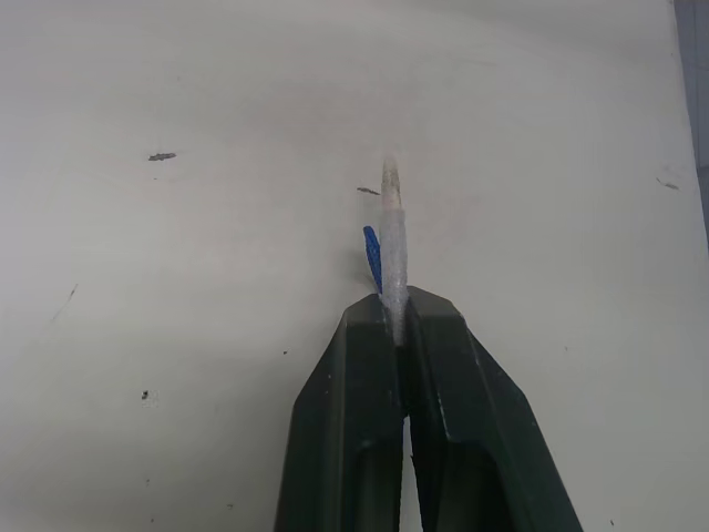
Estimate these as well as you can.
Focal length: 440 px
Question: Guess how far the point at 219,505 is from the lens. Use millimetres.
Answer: Looks like 82 millimetres.

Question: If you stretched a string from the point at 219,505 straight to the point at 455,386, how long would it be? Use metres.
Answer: Around 0.053 metres, point to point.

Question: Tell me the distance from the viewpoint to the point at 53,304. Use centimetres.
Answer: I'd say 10.1 centimetres.

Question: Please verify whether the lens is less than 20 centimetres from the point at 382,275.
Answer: yes

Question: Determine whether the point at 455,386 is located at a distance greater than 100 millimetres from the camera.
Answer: no

